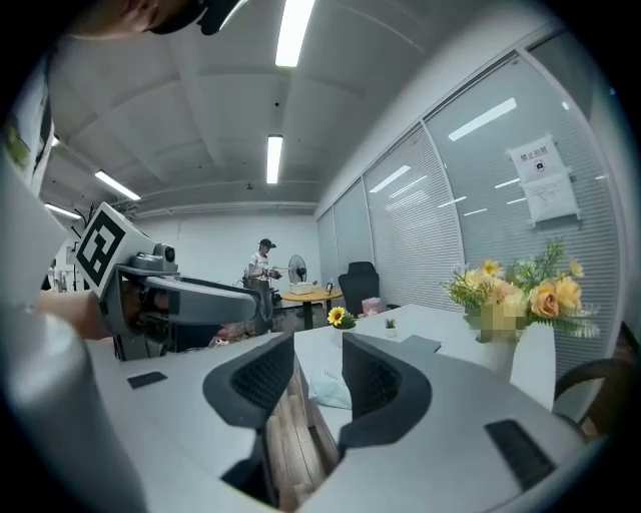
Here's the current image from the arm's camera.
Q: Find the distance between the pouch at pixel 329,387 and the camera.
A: That's 0.305m.
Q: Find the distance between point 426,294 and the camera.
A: That's 1.176m.
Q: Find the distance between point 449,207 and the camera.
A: That's 0.940m.
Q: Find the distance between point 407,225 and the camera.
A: That's 1.350m.
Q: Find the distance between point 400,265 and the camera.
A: That's 1.465m.
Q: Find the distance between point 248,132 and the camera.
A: That's 1.945m.
